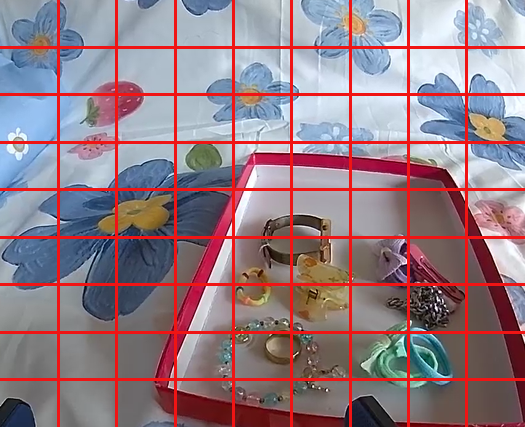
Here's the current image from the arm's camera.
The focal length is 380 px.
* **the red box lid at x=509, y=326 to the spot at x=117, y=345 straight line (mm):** 267
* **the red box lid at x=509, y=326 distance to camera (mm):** 204
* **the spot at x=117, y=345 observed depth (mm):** 233
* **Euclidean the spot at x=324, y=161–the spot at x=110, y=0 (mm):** 497
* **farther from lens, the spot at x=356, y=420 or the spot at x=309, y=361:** spot at x=309, y=361
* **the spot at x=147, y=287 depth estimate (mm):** 290
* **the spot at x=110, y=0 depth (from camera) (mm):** 574
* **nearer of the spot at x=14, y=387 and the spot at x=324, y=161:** spot at x=14, y=387
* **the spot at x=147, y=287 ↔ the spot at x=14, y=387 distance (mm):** 133
